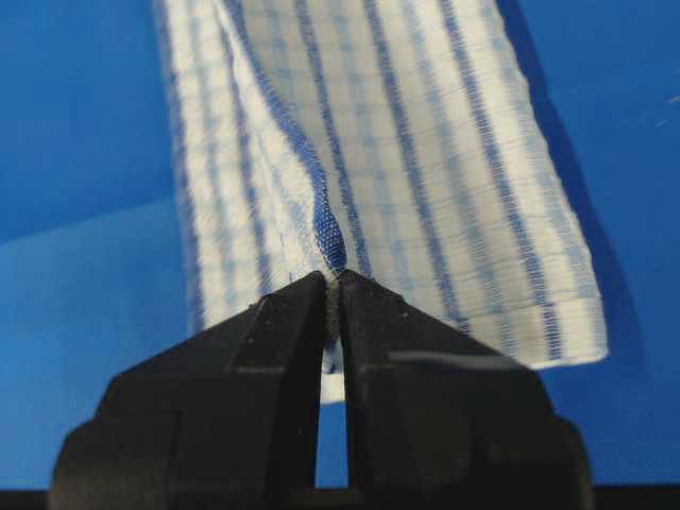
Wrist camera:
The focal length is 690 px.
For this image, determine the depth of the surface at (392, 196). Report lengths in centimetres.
24.0 centimetres.
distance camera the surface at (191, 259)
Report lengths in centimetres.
The surface at (191, 259) sits about 25.5 centimetres away.
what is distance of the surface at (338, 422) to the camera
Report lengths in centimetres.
22.6 centimetres, roughly.
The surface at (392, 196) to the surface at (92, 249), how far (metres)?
Straight line: 0.121 metres.
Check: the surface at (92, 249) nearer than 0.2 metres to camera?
no
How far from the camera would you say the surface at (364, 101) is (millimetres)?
252 millimetres, roughly.
